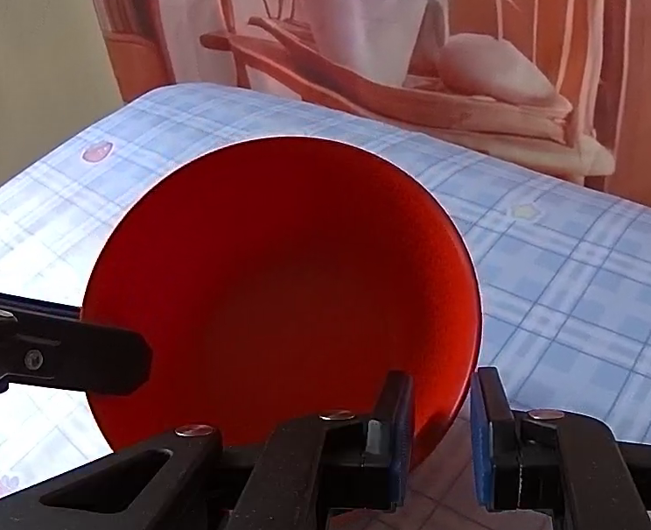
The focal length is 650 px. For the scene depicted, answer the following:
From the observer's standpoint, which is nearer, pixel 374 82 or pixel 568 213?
pixel 568 213

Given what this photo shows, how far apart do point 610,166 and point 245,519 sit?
41.1 centimetres

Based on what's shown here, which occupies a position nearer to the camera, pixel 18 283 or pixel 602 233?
pixel 602 233

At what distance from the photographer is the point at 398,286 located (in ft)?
0.65

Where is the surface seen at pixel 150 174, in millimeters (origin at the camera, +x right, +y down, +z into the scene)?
(-115, -57, 414)

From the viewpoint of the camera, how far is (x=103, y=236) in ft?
1.21

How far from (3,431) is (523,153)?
15.15 inches

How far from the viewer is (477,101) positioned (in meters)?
0.46

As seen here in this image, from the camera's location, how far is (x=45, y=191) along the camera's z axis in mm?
423

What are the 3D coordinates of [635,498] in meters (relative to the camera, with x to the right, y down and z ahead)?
(0.035, 0.028, 0.067)

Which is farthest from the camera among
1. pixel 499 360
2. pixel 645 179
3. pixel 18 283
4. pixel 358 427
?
pixel 645 179

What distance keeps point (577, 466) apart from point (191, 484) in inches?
1.94

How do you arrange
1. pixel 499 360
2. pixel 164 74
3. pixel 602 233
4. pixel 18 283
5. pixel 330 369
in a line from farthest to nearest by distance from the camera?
pixel 164 74
pixel 18 283
pixel 602 233
pixel 499 360
pixel 330 369

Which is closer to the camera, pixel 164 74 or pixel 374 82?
pixel 374 82

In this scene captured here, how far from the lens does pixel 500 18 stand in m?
0.40

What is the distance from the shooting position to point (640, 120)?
1.233ft

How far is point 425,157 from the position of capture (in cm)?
37.6

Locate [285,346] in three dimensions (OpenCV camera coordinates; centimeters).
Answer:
(-1.3, 2.6, 20.7)

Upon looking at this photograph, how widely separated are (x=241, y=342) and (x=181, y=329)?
0.066ft

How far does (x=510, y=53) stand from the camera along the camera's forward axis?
0.42 meters

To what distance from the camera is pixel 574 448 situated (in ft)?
0.27

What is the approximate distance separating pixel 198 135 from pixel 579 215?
0.862 ft

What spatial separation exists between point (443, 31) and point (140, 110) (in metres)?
0.24
